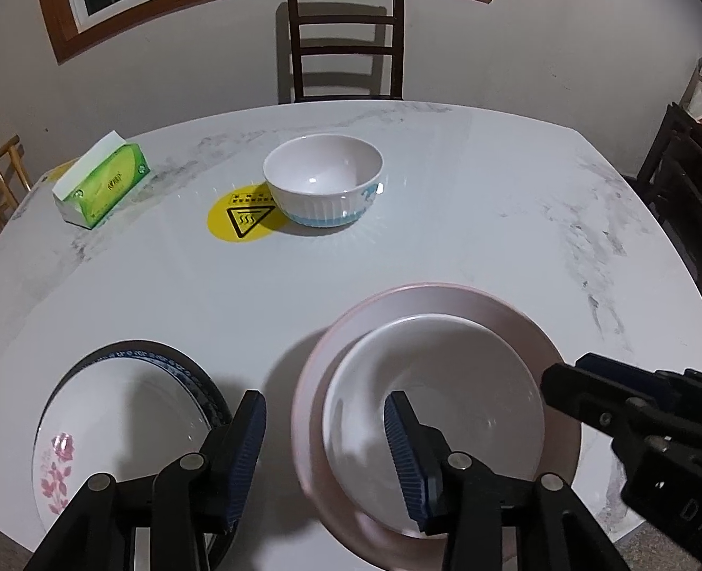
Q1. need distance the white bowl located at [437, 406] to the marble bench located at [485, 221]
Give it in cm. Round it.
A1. Just about 23 centimetres.

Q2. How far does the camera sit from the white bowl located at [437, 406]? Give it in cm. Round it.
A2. The white bowl located at [437, 406] sits about 19 centimetres away.

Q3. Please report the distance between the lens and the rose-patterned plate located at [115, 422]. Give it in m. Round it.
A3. Close to 0.19 metres.

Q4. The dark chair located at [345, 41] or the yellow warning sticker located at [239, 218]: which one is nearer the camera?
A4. The yellow warning sticker is in front.

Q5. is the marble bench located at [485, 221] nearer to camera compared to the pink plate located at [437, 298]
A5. no

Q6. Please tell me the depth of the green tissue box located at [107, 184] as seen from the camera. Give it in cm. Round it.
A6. It's 34 centimetres away.

